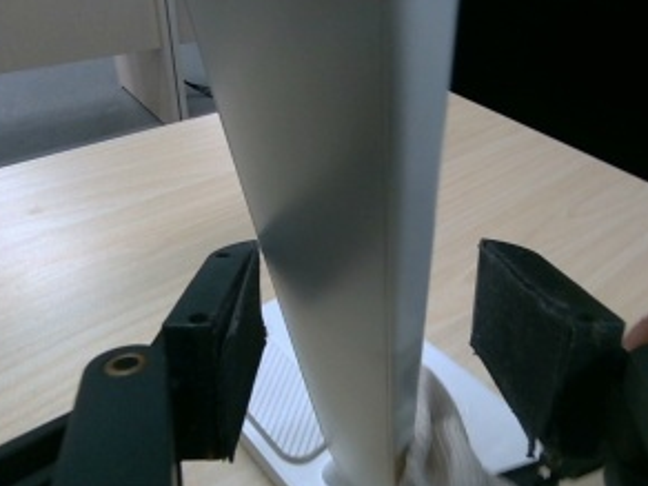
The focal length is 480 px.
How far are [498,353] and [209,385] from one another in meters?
0.056

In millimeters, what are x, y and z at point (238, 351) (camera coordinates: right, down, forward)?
(-14, 18, 80)

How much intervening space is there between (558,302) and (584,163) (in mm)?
503

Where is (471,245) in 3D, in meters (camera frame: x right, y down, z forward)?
(0.120, 0.002, 0.389)

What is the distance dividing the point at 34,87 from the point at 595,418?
2.462 meters

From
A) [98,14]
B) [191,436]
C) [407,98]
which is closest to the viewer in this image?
[407,98]

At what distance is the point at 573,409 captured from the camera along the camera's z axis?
7.4cm

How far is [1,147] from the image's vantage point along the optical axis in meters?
1.687

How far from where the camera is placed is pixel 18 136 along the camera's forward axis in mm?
1755

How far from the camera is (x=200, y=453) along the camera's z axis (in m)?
0.075

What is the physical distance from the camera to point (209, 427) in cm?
7.3

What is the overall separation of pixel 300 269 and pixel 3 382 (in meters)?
0.257

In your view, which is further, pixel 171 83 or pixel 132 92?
pixel 132 92

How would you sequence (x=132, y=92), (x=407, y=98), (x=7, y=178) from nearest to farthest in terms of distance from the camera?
(x=407, y=98) → (x=7, y=178) → (x=132, y=92)

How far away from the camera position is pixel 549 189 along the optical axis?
461 millimetres

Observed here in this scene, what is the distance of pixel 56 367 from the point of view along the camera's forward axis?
0.280 m

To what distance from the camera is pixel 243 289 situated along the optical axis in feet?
0.277

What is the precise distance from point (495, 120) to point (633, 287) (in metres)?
0.281

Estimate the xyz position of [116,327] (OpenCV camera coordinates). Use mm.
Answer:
(-131, 53, 305)

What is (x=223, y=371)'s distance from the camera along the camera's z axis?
72 millimetres

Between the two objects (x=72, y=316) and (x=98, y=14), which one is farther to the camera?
(x=98, y=14)

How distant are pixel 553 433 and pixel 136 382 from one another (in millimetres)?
64

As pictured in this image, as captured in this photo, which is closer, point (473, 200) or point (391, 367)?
point (391, 367)
